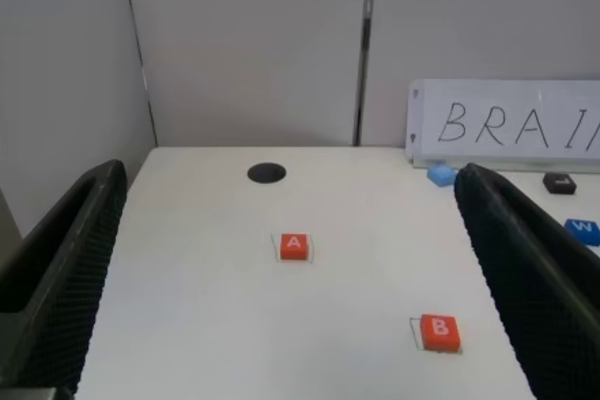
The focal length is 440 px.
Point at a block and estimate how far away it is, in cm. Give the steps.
Location: (441, 338)
Endpoints: (422, 333), (457, 333)
Size in pixels = 457 - 422 = 35 px
Real size ≈ 3.2 cm
Depth = focal length × real size / size in pixels = 440 × 3.2 / 35 = 40.2 cm
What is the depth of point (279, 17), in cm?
63.4
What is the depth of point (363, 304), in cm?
45.1
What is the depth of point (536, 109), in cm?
63.2
